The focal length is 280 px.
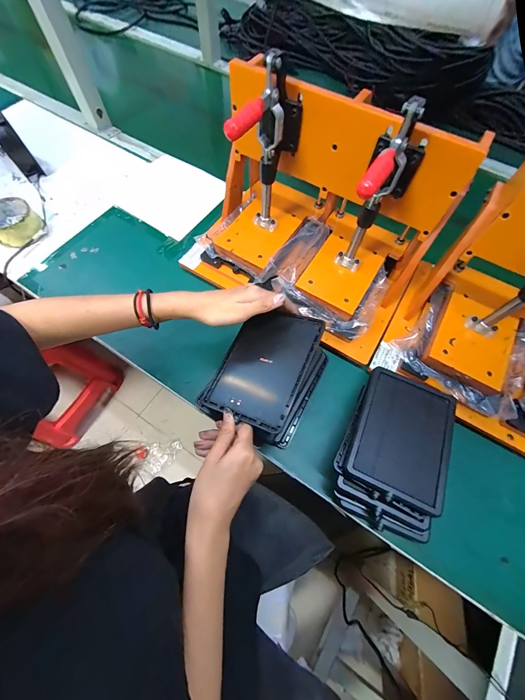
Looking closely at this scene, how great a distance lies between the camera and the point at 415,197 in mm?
365

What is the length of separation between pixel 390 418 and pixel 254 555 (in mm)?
323

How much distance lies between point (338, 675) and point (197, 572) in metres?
0.934

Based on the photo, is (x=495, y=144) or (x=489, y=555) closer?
(x=489, y=555)

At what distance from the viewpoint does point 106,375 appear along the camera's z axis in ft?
3.687

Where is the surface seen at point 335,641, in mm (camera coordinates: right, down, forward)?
(213, 845, 814)

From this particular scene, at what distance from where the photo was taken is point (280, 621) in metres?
0.511

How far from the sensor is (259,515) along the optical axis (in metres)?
0.503

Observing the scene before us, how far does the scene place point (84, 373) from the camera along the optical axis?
3.483ft

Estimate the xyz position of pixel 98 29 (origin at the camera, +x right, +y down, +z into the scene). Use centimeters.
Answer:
(-58.8, -114.7, 100.4)

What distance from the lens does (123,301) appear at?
1.129ft

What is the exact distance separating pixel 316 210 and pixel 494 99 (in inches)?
24.77

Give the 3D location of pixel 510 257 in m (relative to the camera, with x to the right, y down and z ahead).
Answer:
(0.315, -0.117, 0.356)

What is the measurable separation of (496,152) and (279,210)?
24.84 inches

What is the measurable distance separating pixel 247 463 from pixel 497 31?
1.740m

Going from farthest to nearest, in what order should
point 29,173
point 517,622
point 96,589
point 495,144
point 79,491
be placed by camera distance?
point 495,144 > point 29,173 > point 517,622 > point 96,589 > point 79,491

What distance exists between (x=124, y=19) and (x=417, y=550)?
169.9 centimetres

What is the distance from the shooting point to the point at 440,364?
40.6 cm

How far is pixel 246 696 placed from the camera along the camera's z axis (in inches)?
13.91

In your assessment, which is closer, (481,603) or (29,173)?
(481,603)

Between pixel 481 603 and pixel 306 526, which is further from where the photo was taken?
pixel 306 526

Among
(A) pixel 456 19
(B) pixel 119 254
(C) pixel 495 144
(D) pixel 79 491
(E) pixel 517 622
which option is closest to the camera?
(D) pixel 79 491

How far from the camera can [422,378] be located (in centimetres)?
42.0
